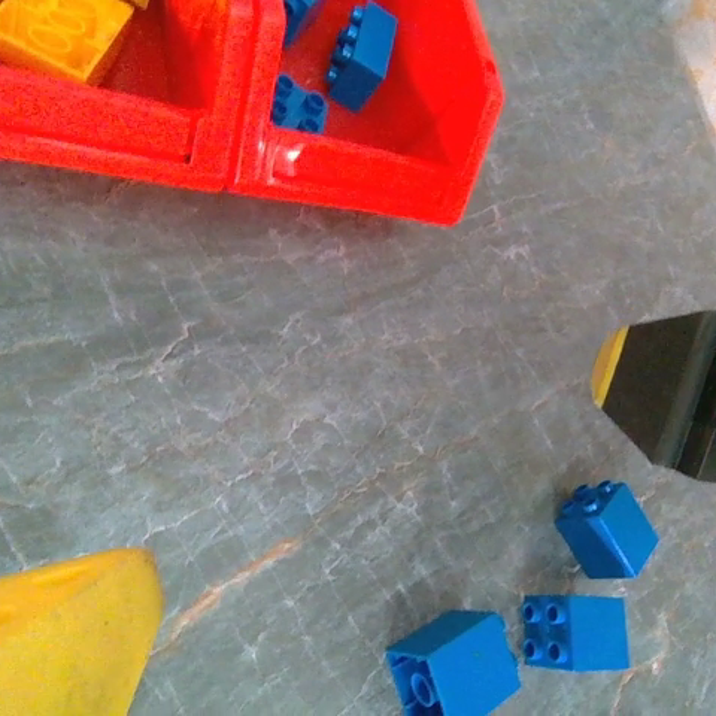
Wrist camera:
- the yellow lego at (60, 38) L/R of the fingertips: left
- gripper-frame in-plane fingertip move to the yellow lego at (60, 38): 14 centimetres to the left / 9 centimetres up
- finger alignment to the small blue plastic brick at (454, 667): 0 centimetres to the right / 13 centimetres down
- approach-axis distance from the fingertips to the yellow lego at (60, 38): 17 centimetres
